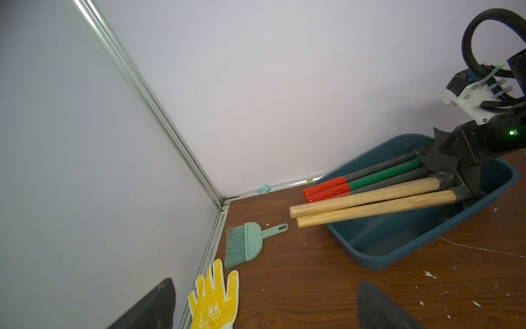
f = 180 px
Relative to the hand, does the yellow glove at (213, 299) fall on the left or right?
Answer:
Left.
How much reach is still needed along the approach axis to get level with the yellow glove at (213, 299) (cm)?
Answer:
Approx. 20.8 cm.
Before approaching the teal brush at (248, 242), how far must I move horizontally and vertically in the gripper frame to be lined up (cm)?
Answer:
Left by 4.2 cm / down by 29.3 cm.
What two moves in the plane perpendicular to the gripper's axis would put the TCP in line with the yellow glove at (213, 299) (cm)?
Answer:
Left by 11.9 cm / down by 34.7 cm.
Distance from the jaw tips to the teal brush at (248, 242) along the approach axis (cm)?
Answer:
Approx. 32.5 cm.
